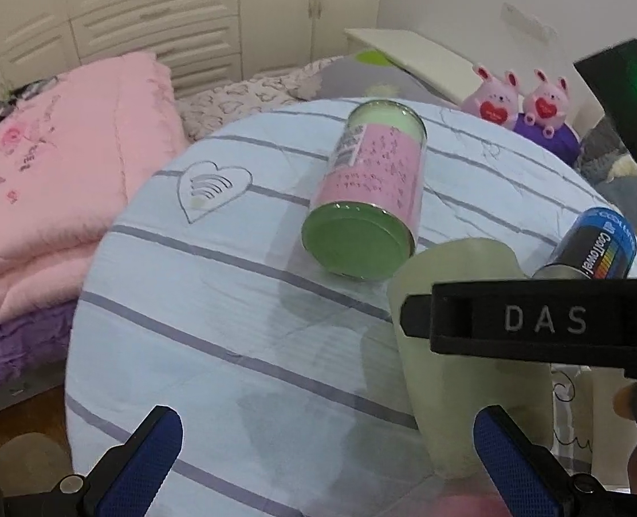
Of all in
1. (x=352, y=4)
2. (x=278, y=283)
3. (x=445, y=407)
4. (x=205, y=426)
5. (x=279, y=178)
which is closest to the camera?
(x=445, y=407)

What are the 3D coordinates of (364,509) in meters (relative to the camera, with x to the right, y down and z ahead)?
(0.022, 0.120, 0.139)

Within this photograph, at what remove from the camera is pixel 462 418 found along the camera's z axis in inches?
4.96

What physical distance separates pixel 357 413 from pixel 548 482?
12.2 centimetres

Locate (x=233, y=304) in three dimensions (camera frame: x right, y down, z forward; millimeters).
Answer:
(-51, 27, 207)

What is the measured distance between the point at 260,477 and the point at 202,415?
1.76 inches

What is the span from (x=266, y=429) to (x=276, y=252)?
0.373 ft

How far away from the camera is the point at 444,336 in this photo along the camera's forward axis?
85mm

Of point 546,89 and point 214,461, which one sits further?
point 546,89

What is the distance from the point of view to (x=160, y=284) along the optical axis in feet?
0.699

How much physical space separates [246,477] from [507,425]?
0.125 meters

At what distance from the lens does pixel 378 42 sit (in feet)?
4.214

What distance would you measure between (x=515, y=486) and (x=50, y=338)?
2.743ft

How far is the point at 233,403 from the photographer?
170 millimetres

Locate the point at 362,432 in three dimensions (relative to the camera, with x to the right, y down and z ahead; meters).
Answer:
(0.023, 0.089, 0.164)

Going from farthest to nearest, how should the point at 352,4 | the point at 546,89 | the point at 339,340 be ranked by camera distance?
the point at 352,4, the point at 546,89, the point at 339,340

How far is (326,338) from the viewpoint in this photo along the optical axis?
0.197 metres

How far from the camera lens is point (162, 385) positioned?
0.173 m

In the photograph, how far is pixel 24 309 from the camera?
1.669ft

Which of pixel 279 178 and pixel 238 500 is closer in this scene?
pixel 238 500

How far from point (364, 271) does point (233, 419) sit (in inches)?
4.48

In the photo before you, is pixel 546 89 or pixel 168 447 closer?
pixel 168 447

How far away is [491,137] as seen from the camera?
0.359m
